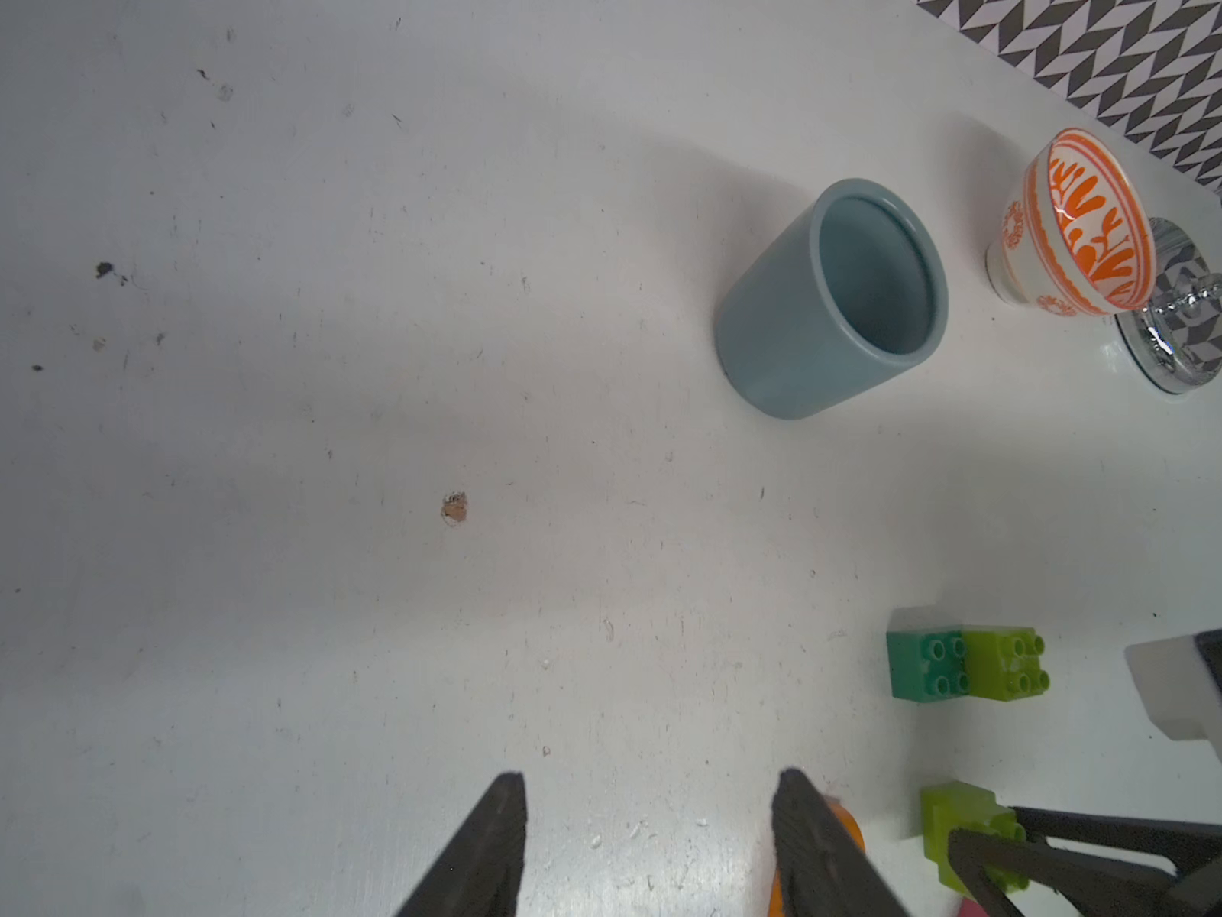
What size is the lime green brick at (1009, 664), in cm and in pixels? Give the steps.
Real span ~ 3.6 cm
Opposite edges: (965, 664), (1039, 664)
Apparent span = 1039 - 965 = 74 px
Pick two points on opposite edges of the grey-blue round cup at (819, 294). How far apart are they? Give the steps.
Real span ~ 7.3 cm
Opposite edges: (770, 245), (897, 374)
Apparent span = sqrt((897 - 770)**2 + (374 - 245)**2) = 181 px
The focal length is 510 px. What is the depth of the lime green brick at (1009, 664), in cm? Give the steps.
Depth = focal length * real span / apparent span = 510 * 3.6 / 74 = 24.8 cm
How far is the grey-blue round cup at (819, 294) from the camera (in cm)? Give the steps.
Depth = focal length * real span / apparent span = 510 * 7.3 / 181 = 20.6 cm
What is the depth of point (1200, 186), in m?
0.569
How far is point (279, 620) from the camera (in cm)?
17.3
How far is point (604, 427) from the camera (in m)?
0.232
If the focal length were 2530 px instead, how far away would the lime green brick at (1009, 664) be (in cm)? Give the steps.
Depth = focal length * real span / apparent span = 2530 * 3.6 / 74 = 123.1 cm
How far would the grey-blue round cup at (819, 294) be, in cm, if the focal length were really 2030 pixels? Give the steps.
Depth = focal length * real span / apparent span = 2030 * 7.3 / 181 = 81.9 cm
